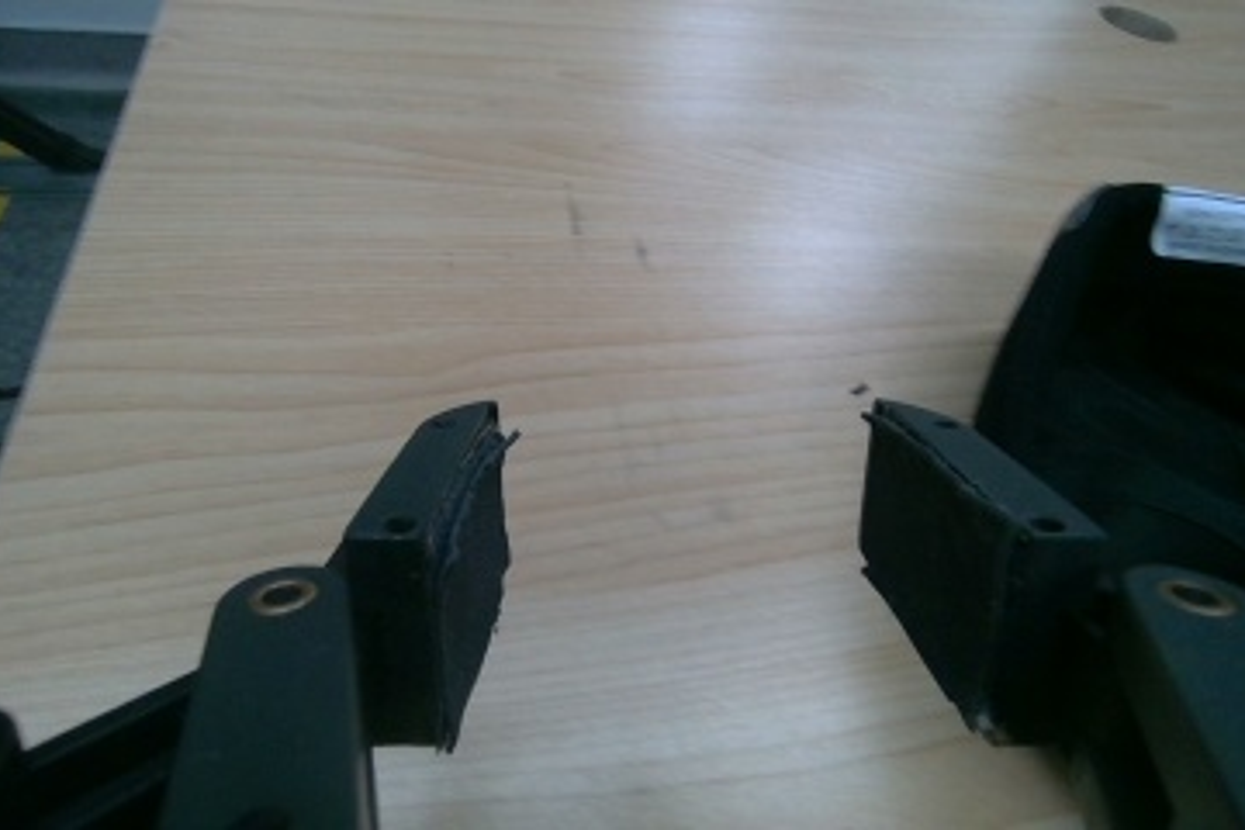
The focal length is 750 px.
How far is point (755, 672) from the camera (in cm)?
16.6
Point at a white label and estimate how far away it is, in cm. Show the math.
Location: (1219, 223)
Edges: (1213, 261), (1222, 196)
Apparent span = √((1222 - 1213)² + (261 - 196)²) = 66 px
True span ≈ 1.8 cm
Distance from the camera = focal length × true span / apparent span = 750 × 1.8 / 66 = 20.5 cm
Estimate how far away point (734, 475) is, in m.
0.199
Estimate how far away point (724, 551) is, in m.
0.184
